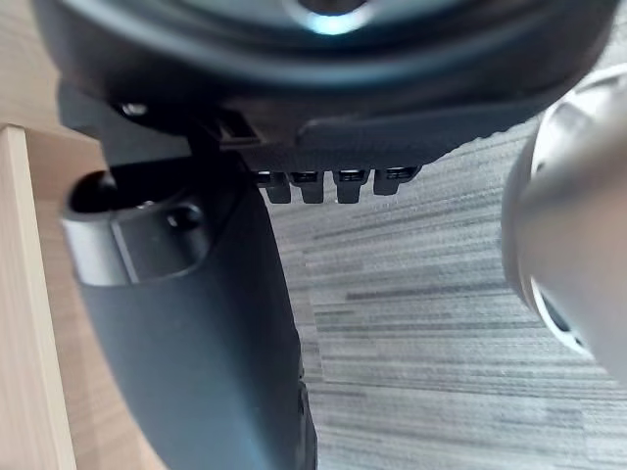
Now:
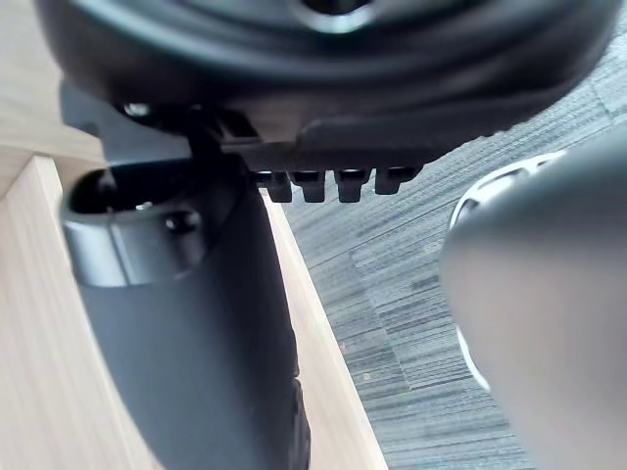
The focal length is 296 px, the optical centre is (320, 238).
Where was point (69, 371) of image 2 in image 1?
[13, 313]
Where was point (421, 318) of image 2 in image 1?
[348, 326]
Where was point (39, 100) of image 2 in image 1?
[10, 89]
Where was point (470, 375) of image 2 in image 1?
[374, 385]
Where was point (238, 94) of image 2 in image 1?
on the gripper
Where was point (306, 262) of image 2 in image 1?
hidden
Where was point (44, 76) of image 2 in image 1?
[13, 73]
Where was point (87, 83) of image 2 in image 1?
on the gripper
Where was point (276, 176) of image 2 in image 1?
on the gripper
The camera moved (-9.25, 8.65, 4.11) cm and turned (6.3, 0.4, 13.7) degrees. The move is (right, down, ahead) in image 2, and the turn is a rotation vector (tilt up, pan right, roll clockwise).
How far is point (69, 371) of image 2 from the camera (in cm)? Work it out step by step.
Same point in image 1: (13, 313)
Lens distortion: too large to triangulate
Depth ~ 31.6 cm
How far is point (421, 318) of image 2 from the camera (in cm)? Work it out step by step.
Same point in image 1: (348, 326)
Lens distortion: small
With the camera's turn undone = (348, 326) rotated by (-6.3, -0.4, -13.7) degrees = (372, 353)
Parallax in x = 372 - 421 = -49 px
Pixels from centre = 372 - 320 = 52 px
Depth = (focal length * move right - pixels from centre * move ahead) / parallax = (296 * (-9.25) - 52 * 4.11) / (-49) = (-2738 - 213.72) / (-49) = -2951.72 / (-49) = 60.2 cm
